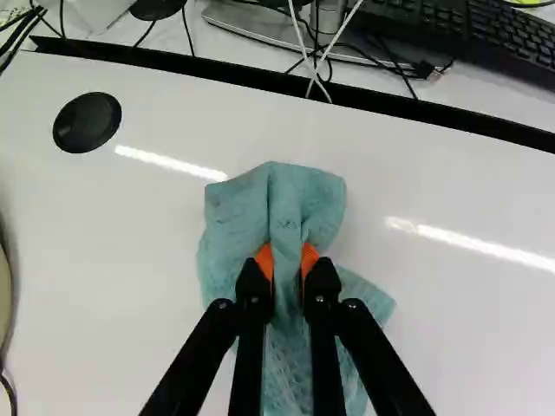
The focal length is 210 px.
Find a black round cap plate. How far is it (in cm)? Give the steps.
Pixel: (86, 122)
Opposite edges: (60, 149), (113, 96)
Apparent span = sqrt((113 - 60)**2 + (149 - 96)**2) = 75 px
True span ~ 9.1 cm
Depth = focal length * true span / apparent span = 210 * 9.1 / 75 = 25.5 cm
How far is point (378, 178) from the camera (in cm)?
23.4
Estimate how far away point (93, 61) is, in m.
0.277
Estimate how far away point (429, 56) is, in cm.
25.5
